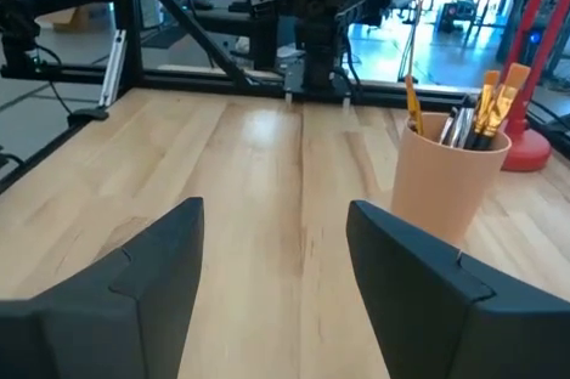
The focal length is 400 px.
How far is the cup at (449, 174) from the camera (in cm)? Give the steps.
True size ≈ 7.3 cm
Edge pixels: (398, 149), (485, 192)
Apparent size = √((485 - 398)² + (192 - 149)²) = 97 px
Depth = focal length × true size / apparent size = 400 × 7.3 / 97 = 30.1 cm
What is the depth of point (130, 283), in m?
0.063
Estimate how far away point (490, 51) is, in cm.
459.7
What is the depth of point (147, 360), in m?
0.065
